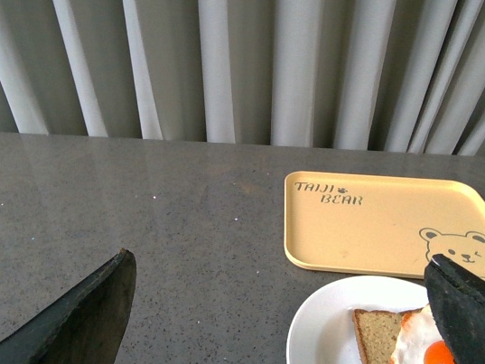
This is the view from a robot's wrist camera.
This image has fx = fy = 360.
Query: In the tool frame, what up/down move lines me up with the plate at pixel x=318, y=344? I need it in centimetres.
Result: down 22.9 cm
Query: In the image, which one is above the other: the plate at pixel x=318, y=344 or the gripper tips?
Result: the gripper tips
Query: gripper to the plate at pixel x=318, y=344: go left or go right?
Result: right
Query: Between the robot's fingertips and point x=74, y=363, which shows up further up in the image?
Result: the robot's fingertips
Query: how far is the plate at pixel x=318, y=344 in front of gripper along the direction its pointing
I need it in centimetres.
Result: 14.2 cm
